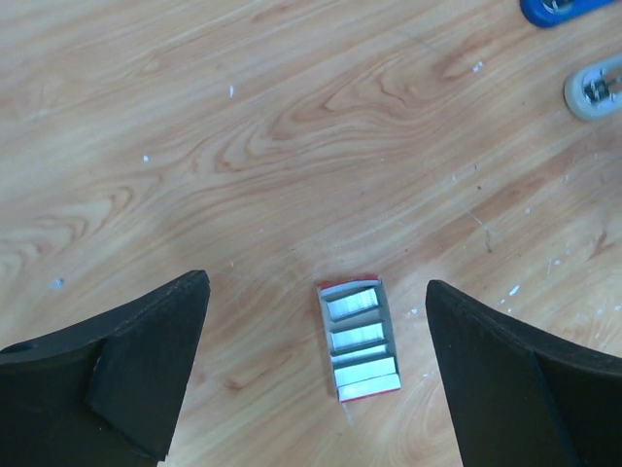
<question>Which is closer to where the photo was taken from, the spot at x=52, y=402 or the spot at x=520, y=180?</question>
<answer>the spot at x=52, y=402</answer>
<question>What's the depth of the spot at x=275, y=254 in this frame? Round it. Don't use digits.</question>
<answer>twenty-three centimetres</answer>
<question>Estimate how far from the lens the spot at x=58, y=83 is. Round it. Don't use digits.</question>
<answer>twenty-one centimetres</answer>
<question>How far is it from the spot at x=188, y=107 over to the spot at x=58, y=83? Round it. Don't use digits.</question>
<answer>seven centimetres</answer>
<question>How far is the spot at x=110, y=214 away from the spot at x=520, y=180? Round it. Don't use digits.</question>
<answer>twenty-six centimetres</answer>
